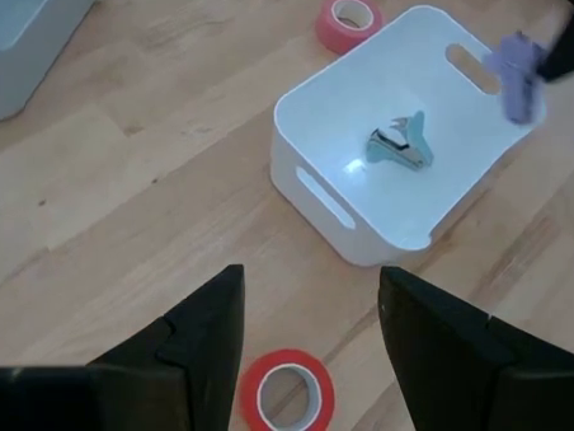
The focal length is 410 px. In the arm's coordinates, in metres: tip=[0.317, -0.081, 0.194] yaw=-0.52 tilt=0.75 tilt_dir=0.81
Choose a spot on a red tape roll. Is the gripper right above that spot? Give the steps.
Red tape roll: pixel (295, 360)
Where the gripper would land: (226, 335)
Error right in the picture ≈ 0.044 m
Error up in the picture ≈ -0.017 m
Picture right, in the arm's axes = (cos(yaw), sin(yaw)) = (cos(-0.52), sin(-0.52)) = (0.868, -0.497)
Picture up, in the arm's axes = (-sin(yaw), cos(yaw)) = (0.497, 0.868)
Move = error right · picture right + error up · picture up = 0.044 · (0.868, -0.497) + (-0.017) · (0.497, 0.868) = (0.030, -0.037) m
New position = tip + move = (0.317, -0.081) + (0.030, -0.037) = (0.347, -0.118) m
Length of the move = √(0.030² + (-0.037)²) = 0.048 m
Lined up (within 0.02 m)? 0.048 ≥ 0.02, so no
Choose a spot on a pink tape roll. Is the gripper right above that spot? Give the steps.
Pink tape roll: pixel (351, 19)
Where the gripper would land: (226, 335)
Error right in the picture ≈ 0.115 m
Error up in the picture ≈ 0.312 m
Picture right, in the arm's axes = (cos(yaw), sin(yaw)) = (cos(-0.52), sin(-0.52)) = (0.868, -0.497)
Picture up, in the arm's axes = (-sin(yaw), cos(yaw)) = (0.497, 0.868)
Move = error right · picture right + error up · picture up = 0.115 · (0.868, -0.497) + 0.312 · (0.497, 0.868) = (0.255, 0.214) m
New position = tip + move = (0.317, -0.081) + (0.255, 0.214) = (0.572, 0.133) m
Length of the move = √(0.255² + 0.214²) = 0.333 m
Lined up (within 0.02 m)? 0.333 ≥ 0.02, so no
